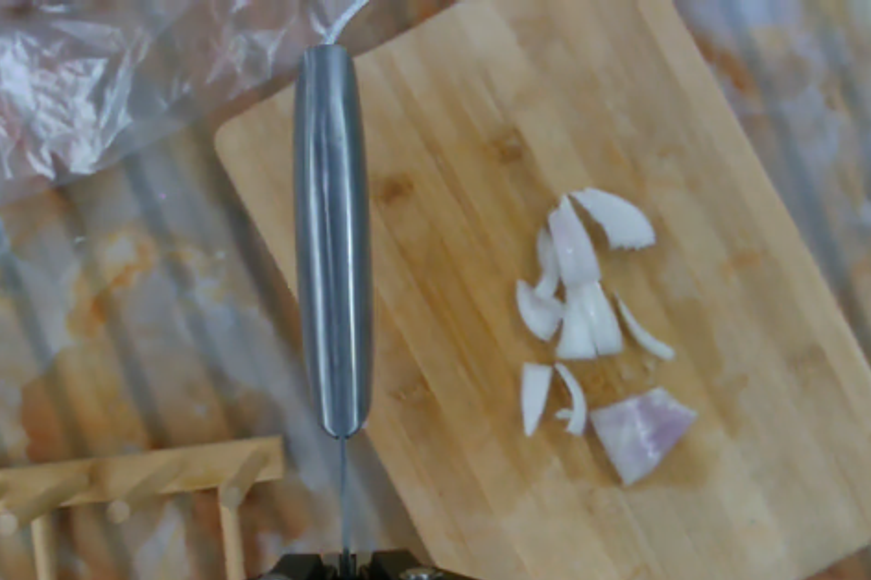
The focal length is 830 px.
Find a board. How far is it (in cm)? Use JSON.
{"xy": [537, 100], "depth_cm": 41.8}
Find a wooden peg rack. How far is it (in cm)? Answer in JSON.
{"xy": [202, 470], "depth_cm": 42.2}
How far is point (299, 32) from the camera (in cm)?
43.2
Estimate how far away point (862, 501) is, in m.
0.420
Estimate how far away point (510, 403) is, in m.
0.418
